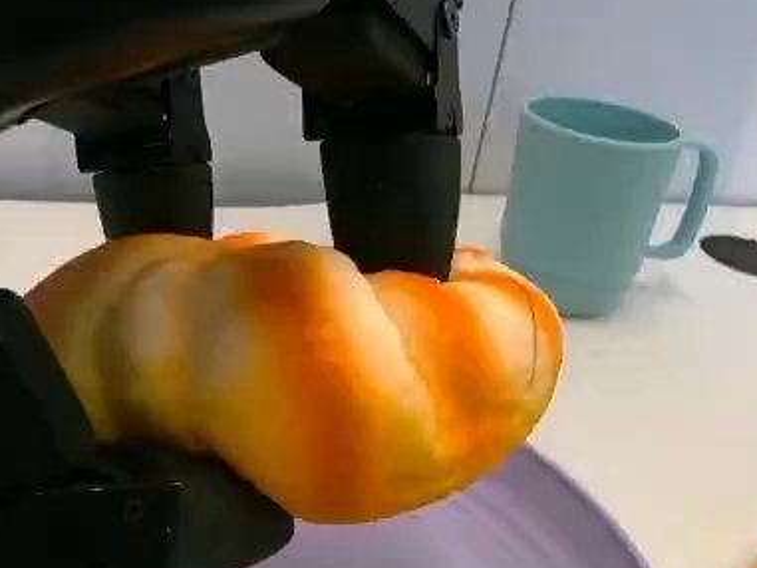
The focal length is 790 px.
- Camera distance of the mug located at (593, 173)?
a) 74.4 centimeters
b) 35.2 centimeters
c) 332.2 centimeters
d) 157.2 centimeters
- b
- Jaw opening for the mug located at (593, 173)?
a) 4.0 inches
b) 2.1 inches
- a
